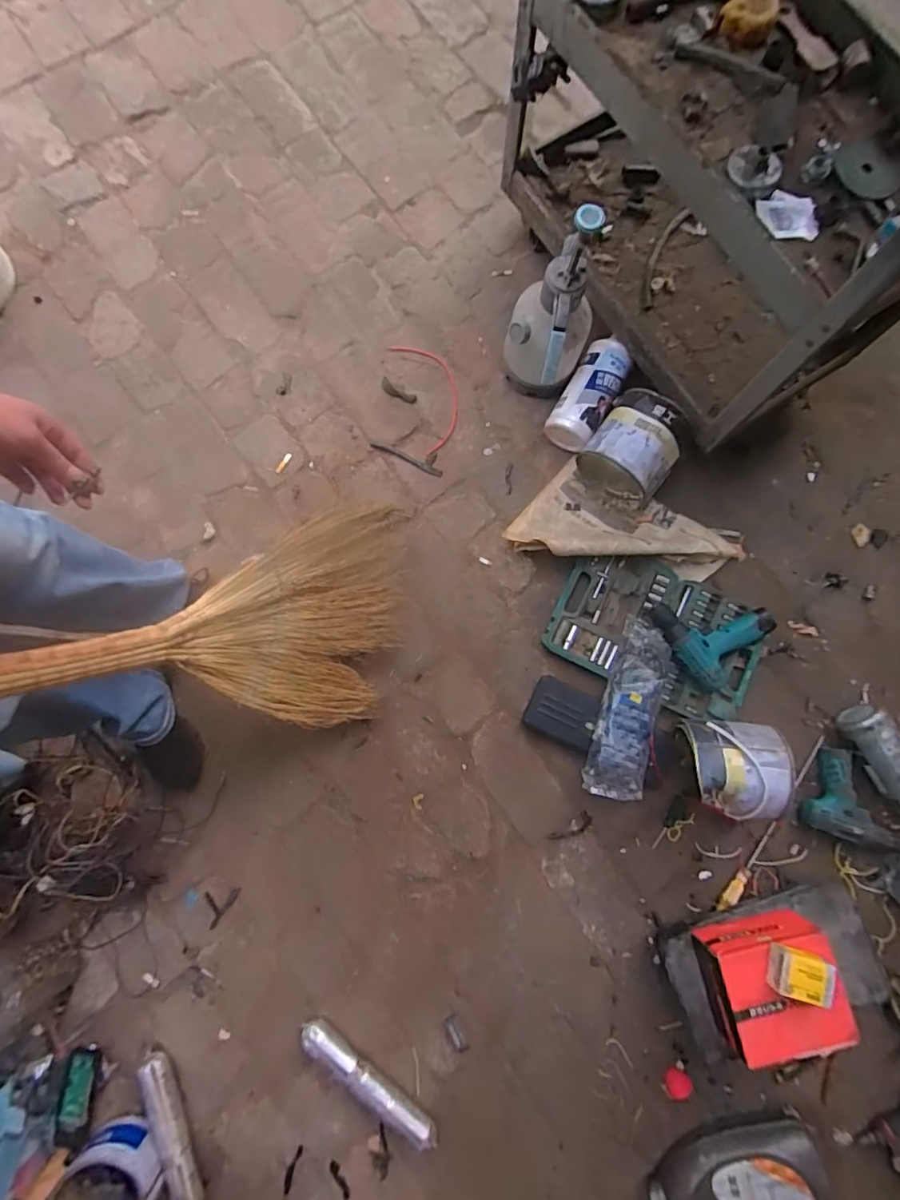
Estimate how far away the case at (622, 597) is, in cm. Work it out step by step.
Endpoints: (562, 588), (751, 678)
Physical size ≈ 39.8 cm
Apparent size = √((751 - 562)² + (678 - 588)²) = 209 px
Focal length ≈ 540 px
Distance = focal length × physical size / apparent size = 540 × 39.8 / 209 = 102.8 cm
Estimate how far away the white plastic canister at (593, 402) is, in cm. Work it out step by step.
Endpoints: (620, 342), (557, 448)
Physical size ≈ 25.1 cm
Apparent size = √((620 - 557)² + (448 - 342)²) = 123 px
Distance = focal length × physical size / apparent size = 540 × 25.1 / 123 = 110.2 cm
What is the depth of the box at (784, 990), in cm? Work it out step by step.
Endpoints: (749, 914), (800, 1062)
Physical size ≈ 24.0 cm
Apparent size = √((800 - 749)² + (1062 - 914)²) = 157 px
Distance = focal length × physical size / apparent size = 540 × 24.0 / 157 = 82.5 cm
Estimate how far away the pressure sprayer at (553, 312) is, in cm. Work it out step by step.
Endpoints: (591, 203), (528, 394)
Physical size ≈ 36.4 cm
Apparent size = √((591 - 528)² + (394 - 203)²) = 201 px
Distance = focal length × physical size / apparent size = 540 × 36.4 / 201 = 97.8 cm
